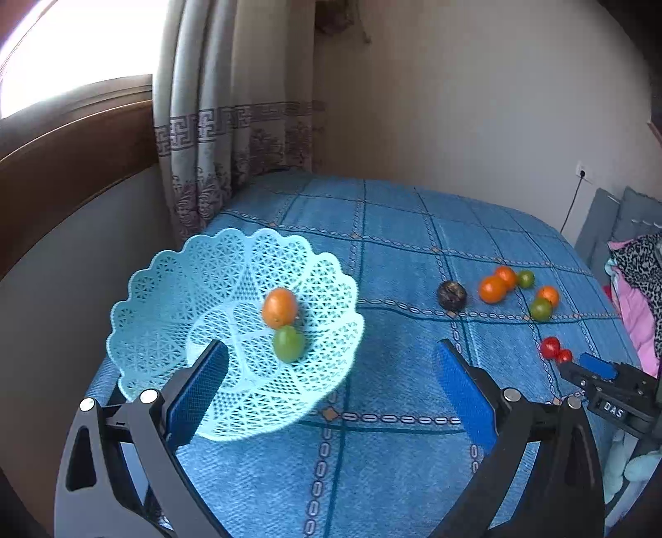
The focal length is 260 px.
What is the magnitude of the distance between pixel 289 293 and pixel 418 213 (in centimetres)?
32.9

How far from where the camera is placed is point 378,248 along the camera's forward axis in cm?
35.3

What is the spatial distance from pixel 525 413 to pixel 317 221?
369 mm

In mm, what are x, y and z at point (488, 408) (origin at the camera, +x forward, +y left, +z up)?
(60, -50, -43)

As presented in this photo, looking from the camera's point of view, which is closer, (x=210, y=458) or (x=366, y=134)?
(x=210, y=458)

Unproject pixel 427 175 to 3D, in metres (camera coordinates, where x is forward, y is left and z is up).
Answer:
(1.122, -0.484, 0.471)

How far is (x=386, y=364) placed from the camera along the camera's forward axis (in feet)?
0.70

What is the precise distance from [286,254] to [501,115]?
1.28m

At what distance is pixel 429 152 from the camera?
105.2cm

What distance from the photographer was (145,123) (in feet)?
0.88

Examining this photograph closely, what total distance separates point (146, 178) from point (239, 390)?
0.35m

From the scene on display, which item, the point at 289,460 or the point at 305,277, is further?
the point at 305,277

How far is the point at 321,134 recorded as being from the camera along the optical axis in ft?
3.54

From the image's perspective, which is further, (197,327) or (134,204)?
(134,204)

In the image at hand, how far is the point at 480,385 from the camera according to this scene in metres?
0.07

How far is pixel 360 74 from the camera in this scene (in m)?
0.88

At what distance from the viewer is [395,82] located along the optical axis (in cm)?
88.1

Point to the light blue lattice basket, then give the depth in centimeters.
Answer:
(174, 290), 22.7 centimeters
